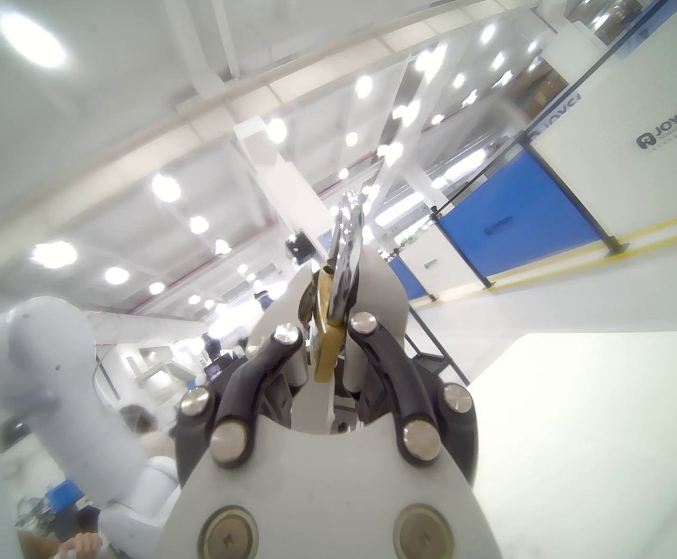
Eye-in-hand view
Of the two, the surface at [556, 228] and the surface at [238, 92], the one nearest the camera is the surface at [556, 228].
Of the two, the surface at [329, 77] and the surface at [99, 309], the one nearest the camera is the surface at [329, 77].
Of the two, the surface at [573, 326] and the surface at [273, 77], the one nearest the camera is the surface at [573, 326].
